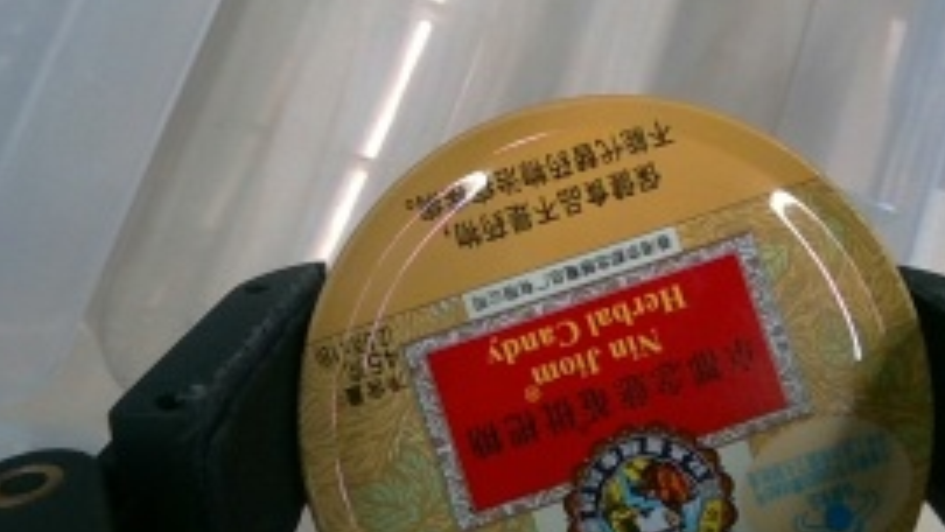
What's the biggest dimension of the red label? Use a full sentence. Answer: At its longest, the red label measures roughly 34 mm.
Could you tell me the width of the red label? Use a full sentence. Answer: The red label is approximately 14 mm in width.
